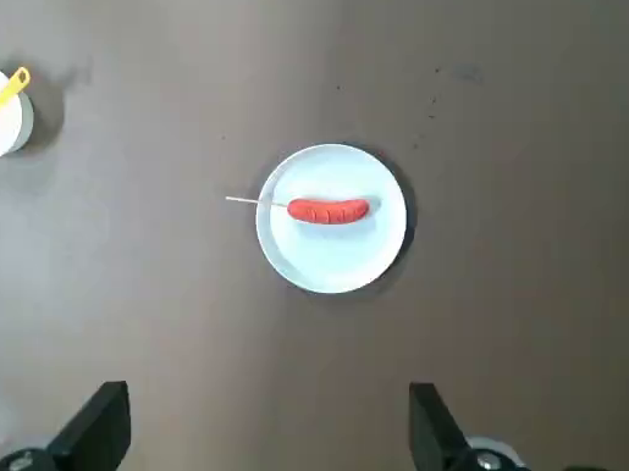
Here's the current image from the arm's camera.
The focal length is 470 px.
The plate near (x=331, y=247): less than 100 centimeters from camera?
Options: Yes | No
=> Yes
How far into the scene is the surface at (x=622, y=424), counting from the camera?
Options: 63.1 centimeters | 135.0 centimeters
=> 63.1 centimeters
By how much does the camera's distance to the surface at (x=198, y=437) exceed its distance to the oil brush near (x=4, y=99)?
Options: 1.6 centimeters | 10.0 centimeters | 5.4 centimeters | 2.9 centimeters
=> 10.0 centimeters
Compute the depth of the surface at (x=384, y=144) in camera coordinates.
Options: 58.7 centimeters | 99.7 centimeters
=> 58.7 centimeters
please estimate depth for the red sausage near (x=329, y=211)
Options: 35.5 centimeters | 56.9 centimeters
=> 56.9 centimeters
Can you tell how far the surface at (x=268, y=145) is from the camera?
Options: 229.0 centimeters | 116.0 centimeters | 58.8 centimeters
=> 58.8 centimeters
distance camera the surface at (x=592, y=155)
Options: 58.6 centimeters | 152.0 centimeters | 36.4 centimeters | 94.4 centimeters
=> 58.6 centimeters
